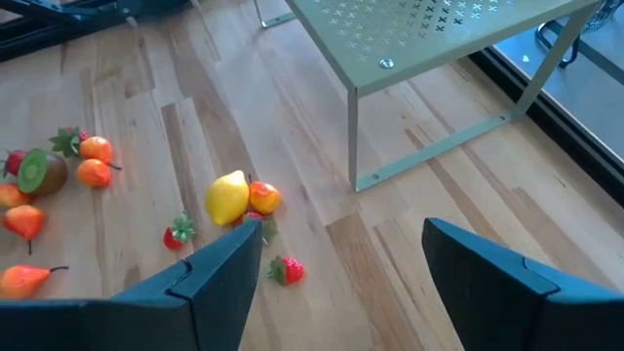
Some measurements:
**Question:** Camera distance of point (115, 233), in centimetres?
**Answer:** Approximately 33.8 cm.

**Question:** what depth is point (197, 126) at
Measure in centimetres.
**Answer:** Point (197, 126) sits about 40.3 cm away.

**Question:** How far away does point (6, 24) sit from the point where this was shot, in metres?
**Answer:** It's about 0.510 m away.

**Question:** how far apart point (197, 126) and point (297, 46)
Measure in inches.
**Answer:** approx 7.4 in

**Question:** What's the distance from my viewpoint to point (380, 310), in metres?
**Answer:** 0.282 m from the camera.

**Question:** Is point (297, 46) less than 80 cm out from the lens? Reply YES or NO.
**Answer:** YES.

